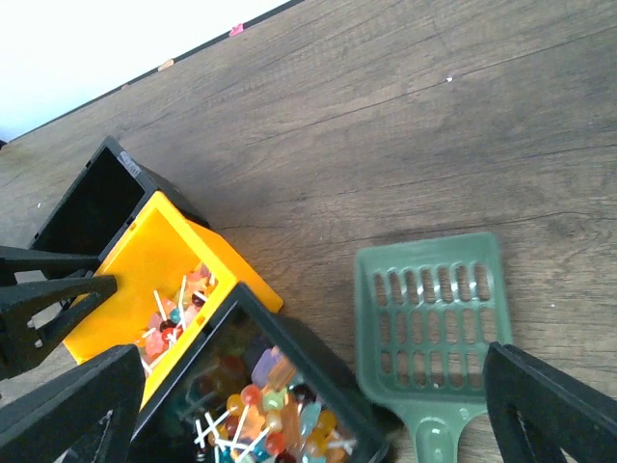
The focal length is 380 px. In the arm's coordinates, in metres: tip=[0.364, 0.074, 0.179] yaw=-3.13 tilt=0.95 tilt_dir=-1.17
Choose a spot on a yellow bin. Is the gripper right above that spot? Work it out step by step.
Yellow bin: pixel (161, 246)
Spot straight below the gripper: (439, 385)
Error right in the picture ≈ -0.197 m
Error up in the picture ≈ 0.106 m
Picture right, in the arm's axes = (cos(yaw), sin(yaw)) = (cos(-3.13), sin(-3.13)) = (-1.000, -0.012)
Picture up, in the arm's axes = (-sin(yaw), cos(yaw)) = (0.012, -1.000)
Move = error right × picture right + error up × picture up = -0.197 × (-1.000, -0.012) + 0.106 × (0.012, -1.000) = (0.198, -0.104) m
Goal = tip + move = (0.364, 0.074) + (0.198, -0.104) = (0.562, -0.030) m
Distance to move = √(0.198² + (-0.104)²) = 0.224 m
Lined up (within 0.02 m)? 0.224 ≥ 0.02, so no
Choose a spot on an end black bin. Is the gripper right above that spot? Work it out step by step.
End black bin: pixel (112, 188)
Spot straight below the gripper: (439, 385)
Error right in the picture ≈ -0.280 m
Error up in the picture ≈ 0.182 m
Picture right, in the arm's axes = (cos(yaw), sin(yaw)) = (cos(-3.13), sin(-3.13)) = (-1.000, -0.012)
Picture up, in the arm's axes = (-sin(yaw), cos(yaw)) = (0.012, -1.000)
Move = error right × picture right + error up × picture up = -0.280 × (-1.000, -0.012) + 0.182 × (0.012, -1.000) = (0.282, -0.179) m
Goal = tip + move = (0.364, 0.074) + (0.282, -0.179) = (0.646, -0.105) m
Distance to move = √(0.282² + (-0.179)²) = 0.334 m
Lined up (within 0.02 m)? 0.334 ≥ 0.02, so no
